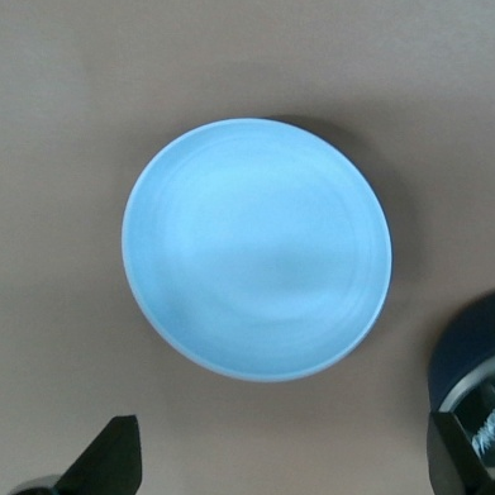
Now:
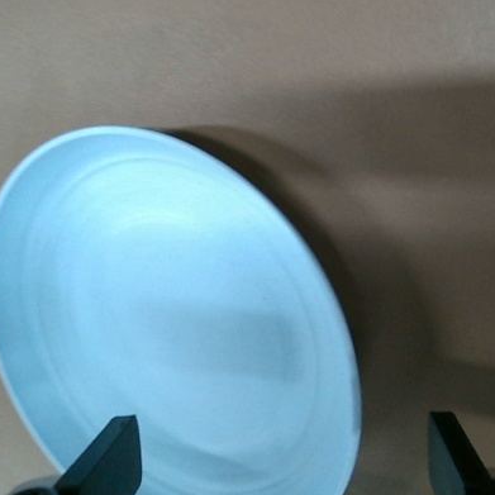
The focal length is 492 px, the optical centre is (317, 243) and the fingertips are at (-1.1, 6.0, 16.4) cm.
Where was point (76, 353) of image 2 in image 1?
[192, 282]
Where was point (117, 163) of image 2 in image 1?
[219, 146]
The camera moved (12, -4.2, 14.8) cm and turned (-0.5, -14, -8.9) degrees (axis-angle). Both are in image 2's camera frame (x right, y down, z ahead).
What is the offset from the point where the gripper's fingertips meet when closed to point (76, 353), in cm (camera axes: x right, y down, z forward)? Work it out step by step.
Match in image 1: (192, 282)
Lens distortion: small
With the camera's turn undone = (192, 282) rotated by (0.5, 14, 8.9) degrees = (310, 267)
Shift in x = 310 - 76 = 234 px
Pixels from centre = 310 - 317 = -7 px
Depth = (focal length * move right - pixels from centre * move ahead) / shift = (492 * 12 - (-7) * 14.8) / 234 = (5904 - (-103.6)) / 234 = 6007.6 / 234 = 25.7 cm
Right of the camera = (x - centre x) * depth / focal length = (76 - 317) * 25.7 / 492 = -12.6 cm
Down from the camera = (y - centre y) * depth / focal length = (353 - 243) * 25.7 / 492 = 5.7 cm
From the fingertips = (right, down, depth) - fingertips = (-12.6, 5.7, 25.7) - (-1.1, 6.0, 16.4) = (-11.5, -0.3, 9.3) cm
Would the fingertips close on that exact spot? no
